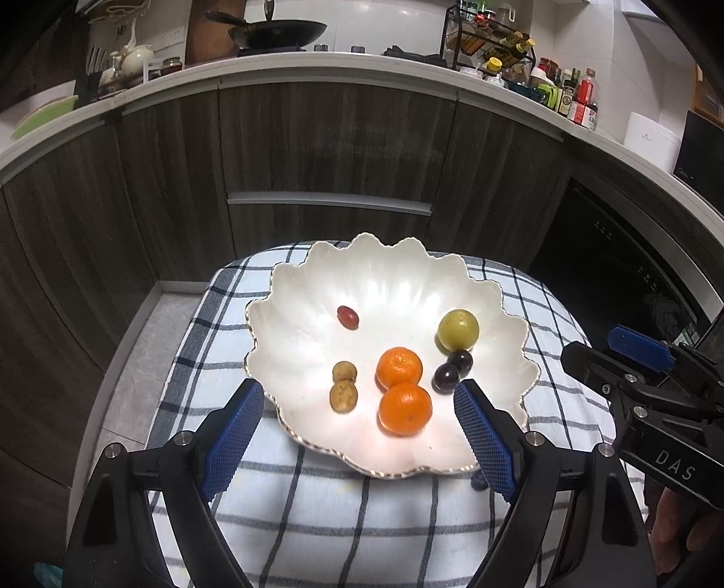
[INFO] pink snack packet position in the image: no pink snack packet in this image
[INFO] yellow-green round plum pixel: column 458, row 329
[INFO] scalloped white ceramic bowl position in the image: column 493, row 294
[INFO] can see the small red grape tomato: 1
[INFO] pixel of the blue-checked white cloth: column 217, row 326
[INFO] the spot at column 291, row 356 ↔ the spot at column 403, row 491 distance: 6.5 in
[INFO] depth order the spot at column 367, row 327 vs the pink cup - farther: not in the image
